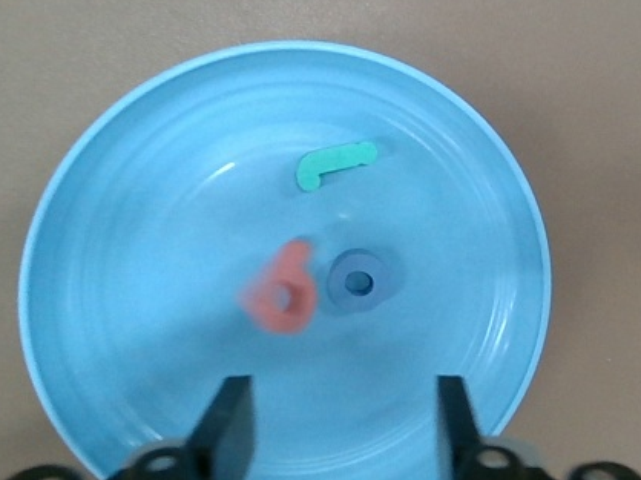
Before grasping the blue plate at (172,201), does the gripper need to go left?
Yes
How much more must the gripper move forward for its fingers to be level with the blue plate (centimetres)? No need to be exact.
7 cm more.
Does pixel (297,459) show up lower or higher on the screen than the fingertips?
Pixel (297,459) is lower in the 2D image.
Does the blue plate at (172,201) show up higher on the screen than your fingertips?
Yes.
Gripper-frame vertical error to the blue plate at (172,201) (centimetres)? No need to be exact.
Move the gripper 5 cm up.
